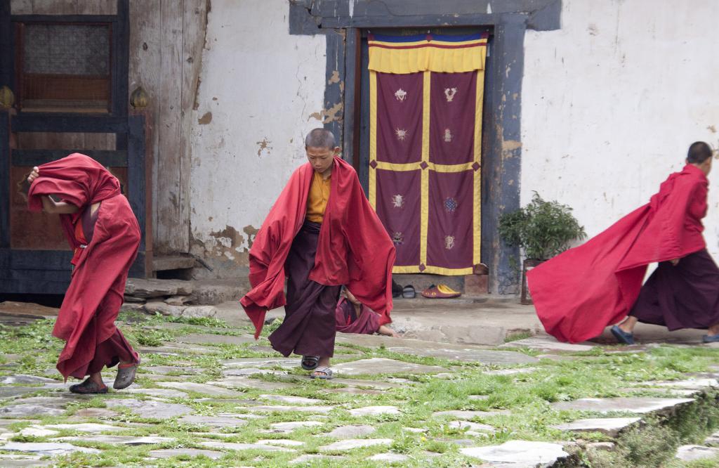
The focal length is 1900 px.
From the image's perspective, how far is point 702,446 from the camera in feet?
29.0

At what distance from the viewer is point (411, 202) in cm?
1917

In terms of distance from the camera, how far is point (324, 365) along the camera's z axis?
11.0 metres

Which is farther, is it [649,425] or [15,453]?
[649,425]

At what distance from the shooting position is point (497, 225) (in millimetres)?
18422

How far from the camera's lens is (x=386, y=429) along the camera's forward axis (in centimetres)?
746

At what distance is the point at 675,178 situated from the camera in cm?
1387

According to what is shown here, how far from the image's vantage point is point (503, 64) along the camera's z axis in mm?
18250

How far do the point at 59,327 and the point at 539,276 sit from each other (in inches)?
245

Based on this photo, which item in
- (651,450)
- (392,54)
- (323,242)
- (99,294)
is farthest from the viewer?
(392,54)

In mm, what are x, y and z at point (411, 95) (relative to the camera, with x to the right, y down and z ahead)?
(523, -1380, 18984)

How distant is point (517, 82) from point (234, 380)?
8524 mm

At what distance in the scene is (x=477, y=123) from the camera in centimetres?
1877

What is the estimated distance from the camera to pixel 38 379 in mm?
10141

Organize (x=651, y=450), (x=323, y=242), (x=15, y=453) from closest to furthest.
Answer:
(x=15, y=453) < (x=651, y=450) < (x=323, y=242)

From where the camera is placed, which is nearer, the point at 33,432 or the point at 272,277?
the point at 33,432

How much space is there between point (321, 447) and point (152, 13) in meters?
12.8

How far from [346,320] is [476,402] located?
22.0 feet

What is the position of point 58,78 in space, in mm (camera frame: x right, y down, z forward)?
(-3007, -1554, 18969)

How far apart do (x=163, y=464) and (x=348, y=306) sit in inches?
358

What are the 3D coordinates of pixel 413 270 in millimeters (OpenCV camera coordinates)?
(542, 365, 19141)

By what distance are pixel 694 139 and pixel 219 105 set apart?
493cm

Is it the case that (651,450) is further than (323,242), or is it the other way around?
(323,242)
